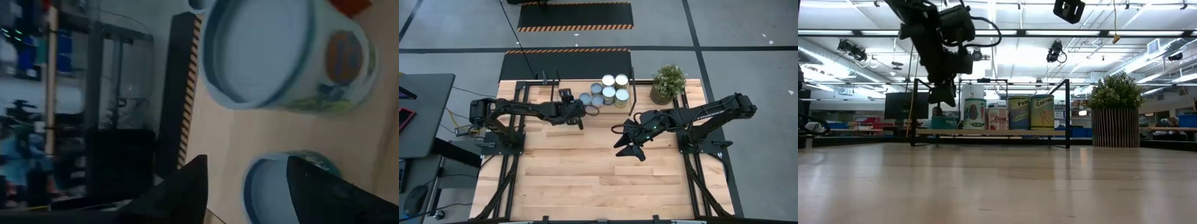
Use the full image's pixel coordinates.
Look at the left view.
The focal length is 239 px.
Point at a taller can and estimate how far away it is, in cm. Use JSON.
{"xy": [280, 53], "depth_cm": 9.1}
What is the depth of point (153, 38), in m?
2.29
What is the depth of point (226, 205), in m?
0.23
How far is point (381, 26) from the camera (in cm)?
13.7
